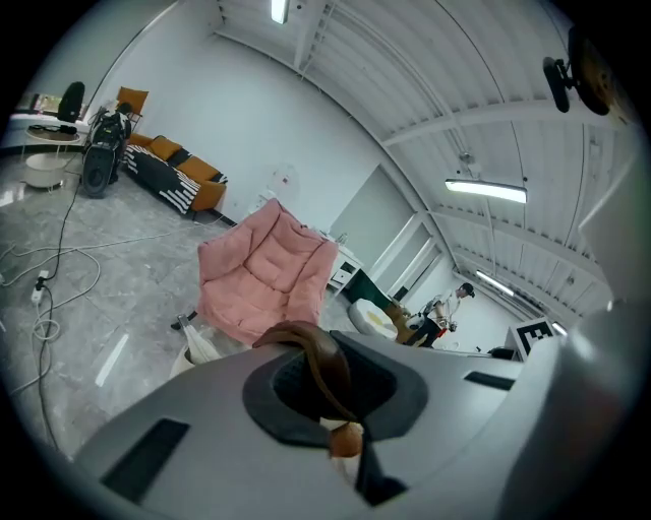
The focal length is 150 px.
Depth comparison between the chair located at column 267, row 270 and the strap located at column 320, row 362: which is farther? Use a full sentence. Seen from the camera, of the chair located at column 267, row 270 and the strap located at column 320, row 362 the further one is the chair.
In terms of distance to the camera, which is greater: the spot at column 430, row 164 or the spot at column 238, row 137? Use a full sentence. In terms of distance to the camera, between the spot at column 430, row 164 and the spot at column 238, row 137 the larger belongs to the spot at column 430, row 164.
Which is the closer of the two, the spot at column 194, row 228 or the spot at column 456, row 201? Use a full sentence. For the spot at column 194, row 228 versus the spot at column 456, row 201, closer to the camera is the spot at column 194, row 228.
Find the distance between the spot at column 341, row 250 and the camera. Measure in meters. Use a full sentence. The spot at column 341, row 250 sits 2.48 m from the camera.
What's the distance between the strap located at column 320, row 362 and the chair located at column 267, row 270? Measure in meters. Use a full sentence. The direct distance between the strap located at column 320, row 362 and the chair located at column 267, row 270 works out to 0.96 m.
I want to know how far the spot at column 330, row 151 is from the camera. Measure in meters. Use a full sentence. The scene depth at the spot at column 330, row 151 is 2.21 m.
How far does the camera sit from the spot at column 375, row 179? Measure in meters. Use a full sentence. Along the camera's viewing axis, the spot at column 375, row 179 is 2.67 m out.
